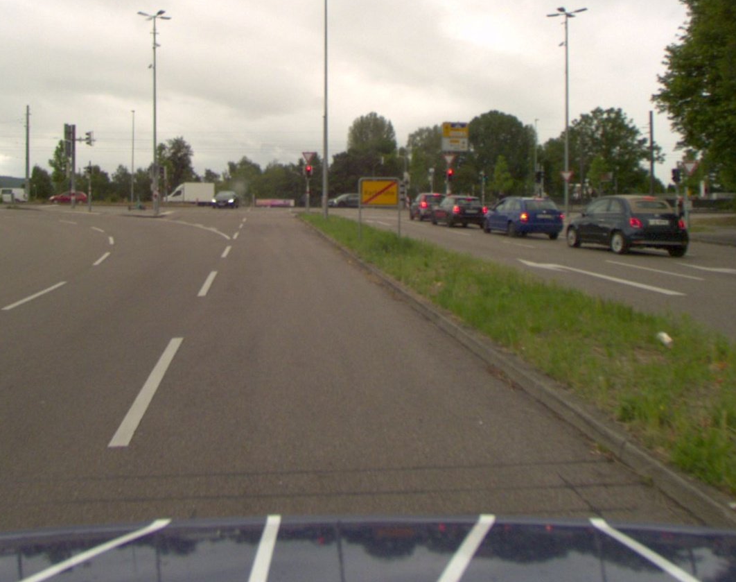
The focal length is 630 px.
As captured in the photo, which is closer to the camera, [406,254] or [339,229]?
[406,254]

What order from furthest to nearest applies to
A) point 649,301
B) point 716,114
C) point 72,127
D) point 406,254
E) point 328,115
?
point 72,127 → point 716,114 → point 328,115 → point 406,254 → point 649,301

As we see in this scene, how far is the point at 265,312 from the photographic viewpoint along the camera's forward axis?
8.97m

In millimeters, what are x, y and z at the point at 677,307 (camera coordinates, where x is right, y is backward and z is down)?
(4037, -9328, 140)

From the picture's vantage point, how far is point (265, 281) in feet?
39.3

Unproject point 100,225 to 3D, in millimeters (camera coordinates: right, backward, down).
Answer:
(-13199, -29093, -3161)

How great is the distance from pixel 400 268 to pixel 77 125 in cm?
3986

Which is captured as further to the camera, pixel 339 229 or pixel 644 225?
pixel 339 229

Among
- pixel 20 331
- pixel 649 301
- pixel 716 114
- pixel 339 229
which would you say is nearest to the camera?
pixel 20 331

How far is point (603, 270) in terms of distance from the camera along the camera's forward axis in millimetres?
13430

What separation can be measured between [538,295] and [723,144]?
35.3m

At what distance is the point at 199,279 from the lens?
12.2m

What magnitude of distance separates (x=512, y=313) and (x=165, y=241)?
16.4 m

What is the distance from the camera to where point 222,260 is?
609 inches

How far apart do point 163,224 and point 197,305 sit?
71.5 feet

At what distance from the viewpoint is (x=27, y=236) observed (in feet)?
76.3

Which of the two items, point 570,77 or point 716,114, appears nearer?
point 716,114

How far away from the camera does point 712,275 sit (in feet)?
44.3

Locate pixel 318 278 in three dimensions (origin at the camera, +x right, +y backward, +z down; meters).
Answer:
(-1.05, -12.25, -0.28)

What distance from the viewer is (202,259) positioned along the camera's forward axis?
15923 millimetres

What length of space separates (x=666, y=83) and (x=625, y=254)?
28732 millimetres

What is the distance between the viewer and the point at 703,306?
944 centimetres

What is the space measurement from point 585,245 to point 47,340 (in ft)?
49.6
